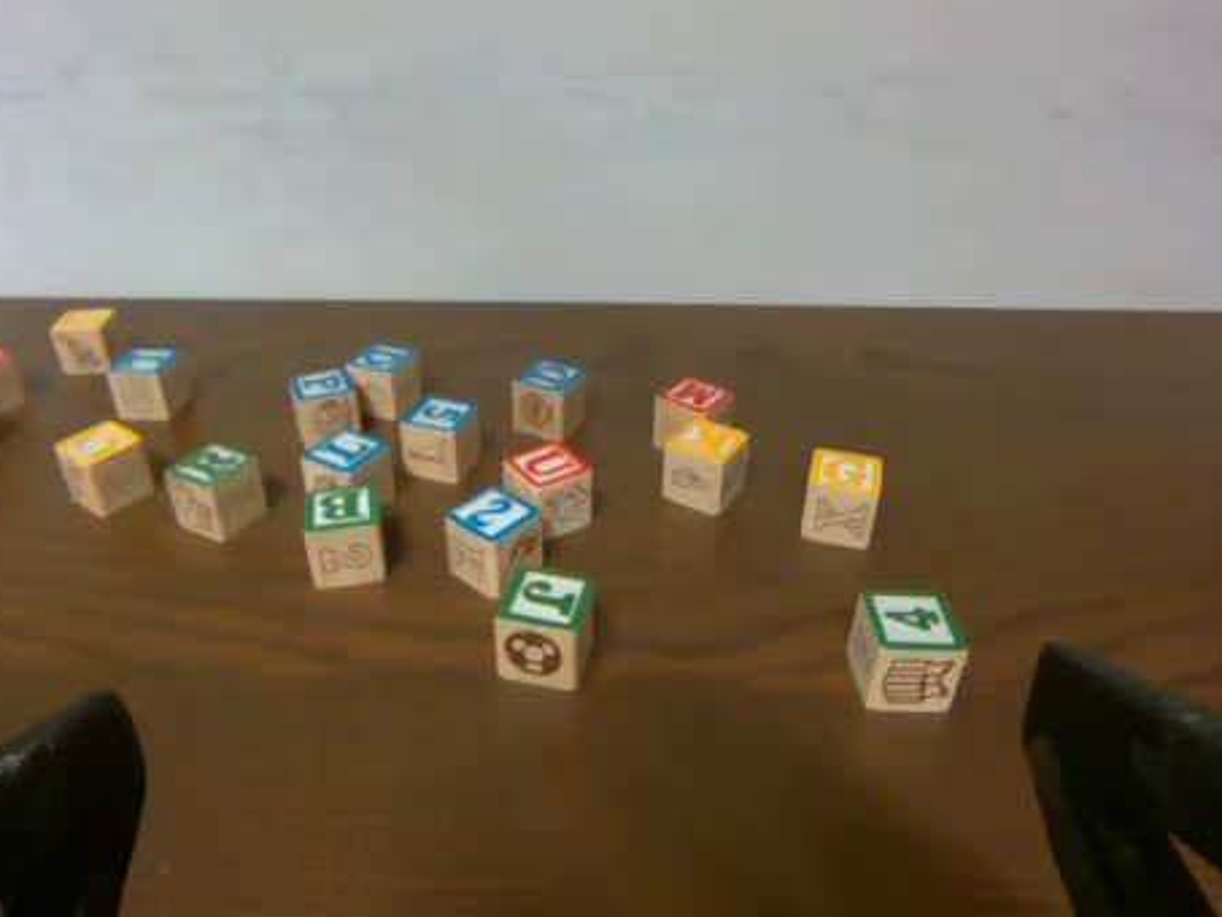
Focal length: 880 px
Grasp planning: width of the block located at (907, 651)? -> 41 millimeters
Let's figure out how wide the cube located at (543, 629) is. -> 34 millimeters
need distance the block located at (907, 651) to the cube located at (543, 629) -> 124 millimeters
